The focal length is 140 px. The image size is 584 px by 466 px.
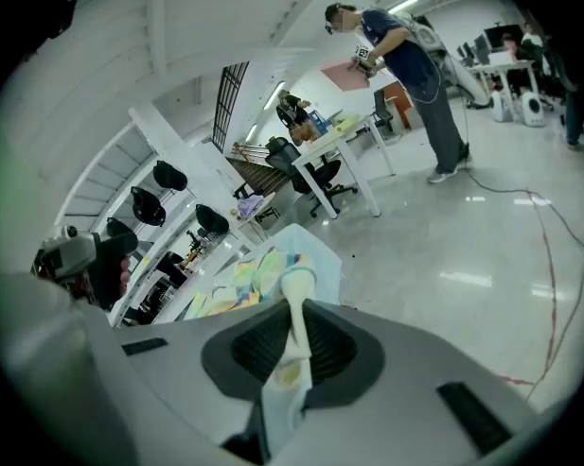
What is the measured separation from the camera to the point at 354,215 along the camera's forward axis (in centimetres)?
137.2

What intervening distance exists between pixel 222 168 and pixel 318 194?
2.75 meters

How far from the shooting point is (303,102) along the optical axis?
1984 millimetres

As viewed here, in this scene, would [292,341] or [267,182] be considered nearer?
[292,341]

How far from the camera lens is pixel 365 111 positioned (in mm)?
2427

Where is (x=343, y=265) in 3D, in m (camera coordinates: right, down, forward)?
(0.385, 0.244, 1.030)

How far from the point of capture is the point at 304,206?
6.574 feet

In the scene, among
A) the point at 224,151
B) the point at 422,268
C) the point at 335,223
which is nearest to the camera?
the point at 422,268

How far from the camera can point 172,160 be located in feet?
3.49

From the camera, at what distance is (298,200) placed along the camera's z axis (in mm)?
1967

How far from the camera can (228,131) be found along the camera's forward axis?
4456 mm

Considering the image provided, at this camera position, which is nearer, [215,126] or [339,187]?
[339,187]

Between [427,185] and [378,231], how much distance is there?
2.152 ft

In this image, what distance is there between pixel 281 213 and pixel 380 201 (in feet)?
4.01

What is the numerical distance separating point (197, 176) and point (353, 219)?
1.59 m

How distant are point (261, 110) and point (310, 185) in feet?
15.86

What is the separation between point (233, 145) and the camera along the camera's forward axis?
5.22m

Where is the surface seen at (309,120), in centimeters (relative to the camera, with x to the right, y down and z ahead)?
(16.3, -106.2, 113.3)

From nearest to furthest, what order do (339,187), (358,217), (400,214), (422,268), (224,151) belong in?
1. (422,268)
2. (400,214)
3. (358,217)
4. (339,187)
5. (224,151)

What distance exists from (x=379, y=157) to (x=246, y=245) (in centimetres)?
236.3

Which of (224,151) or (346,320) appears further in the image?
(224,151)

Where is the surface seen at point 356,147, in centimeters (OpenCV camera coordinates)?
(142.2, -189.9, 273.1)

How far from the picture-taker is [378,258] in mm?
867
